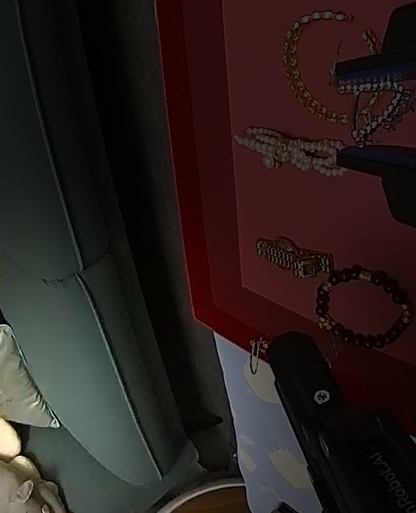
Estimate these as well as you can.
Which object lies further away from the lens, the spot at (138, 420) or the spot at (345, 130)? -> the spot at (138, 420)
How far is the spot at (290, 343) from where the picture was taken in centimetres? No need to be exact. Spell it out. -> eighteen centimetres
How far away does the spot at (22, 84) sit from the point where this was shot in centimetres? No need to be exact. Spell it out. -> sixty-nine centimetres
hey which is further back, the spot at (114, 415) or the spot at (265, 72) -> the spot at (114, 415)
